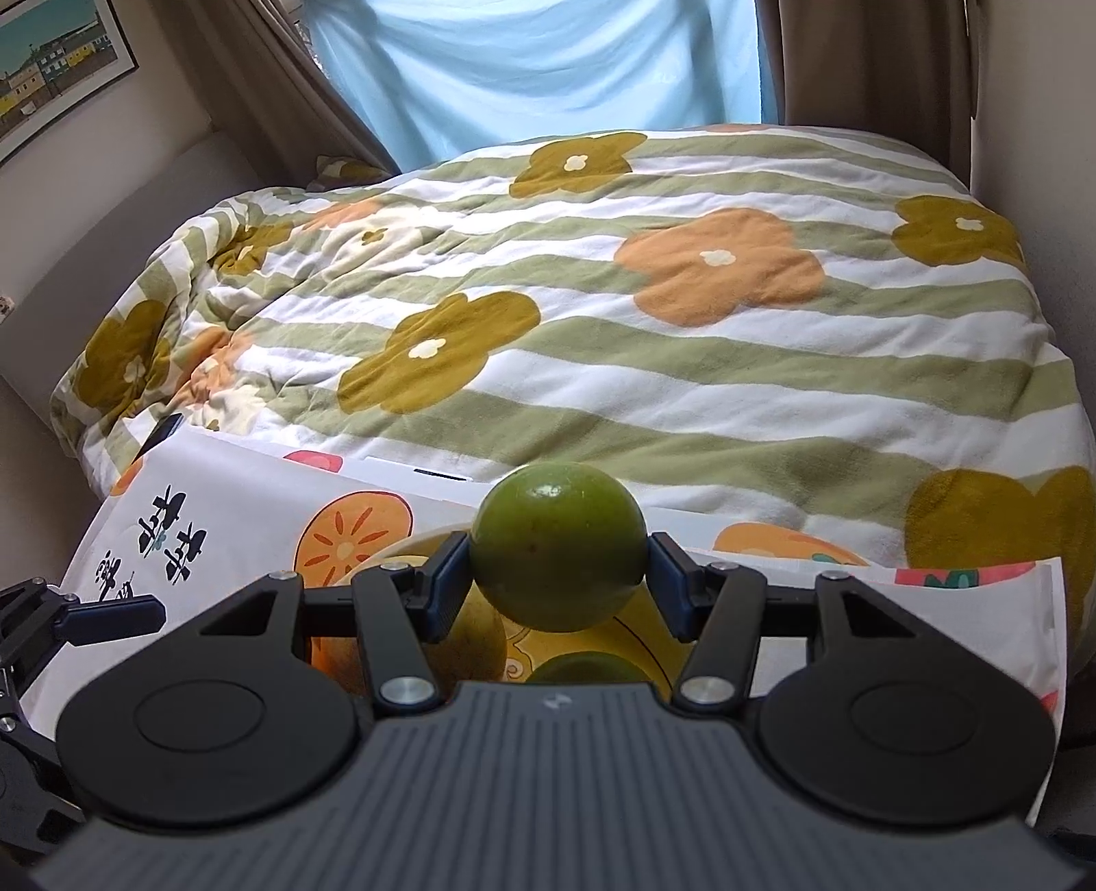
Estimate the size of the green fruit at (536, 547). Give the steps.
Actual span ~ 4.5 cm
Edges: (470, 550), (646, 544)
Apparent span = sqrt((646 - 470)**2 + (550 - 544)**2) = 176 px
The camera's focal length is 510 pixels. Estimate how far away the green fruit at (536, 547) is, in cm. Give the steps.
Depth = focal length * actual span / apparent span = 510 * 4.5 / 176 = 13.0 cm
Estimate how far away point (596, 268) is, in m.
0.696
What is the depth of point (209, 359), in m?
0.916
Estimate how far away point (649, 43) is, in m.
1.045
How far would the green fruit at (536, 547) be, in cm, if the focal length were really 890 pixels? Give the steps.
Depth = focal length * actual span / apparent span = 890 * 4.5 / 176 = 22.8 cm
